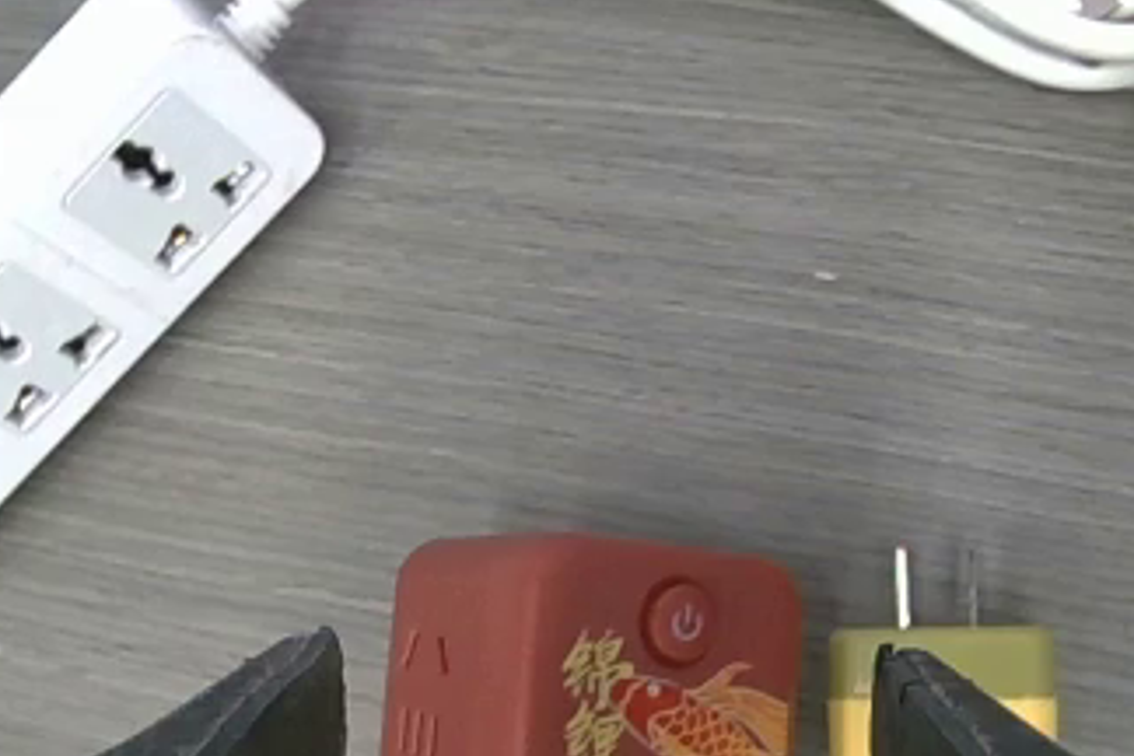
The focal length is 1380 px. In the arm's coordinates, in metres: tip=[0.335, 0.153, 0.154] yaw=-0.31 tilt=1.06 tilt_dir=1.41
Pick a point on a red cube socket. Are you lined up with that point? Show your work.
Red cube socket: pixel (589, 726)
Going straight down, the gripper lands at: (733, 699)
Gap right in the picture ≈ -0.020 m
Gap up in the picture ≈ -0.005 m
Picture right, in the arm's axes = (cos(yaw), sin(yaw)) = (cos(-0.31), sin(-0.31)) = (0.952, -0.305)
Picture up, in the arm's axes = (-sin(yaw), cos(yaw)) = (0.305, 0.952)
Move = gap right × picture right + gap up × picture up = -0.020 × (0.952, -0.305) + (-0.005) × (0.305, 0.952) = (-0.021, 0.001) m
New position = tip + move = (0.335, 0.153) + (-0.021, 0.001) = (0.314, 0.154) m
Distance to move = √((-0.021)² + 0.001²) = 0.021 m
Lined up (within 0.02 m)? 0.021 ≥ 0.02, so no
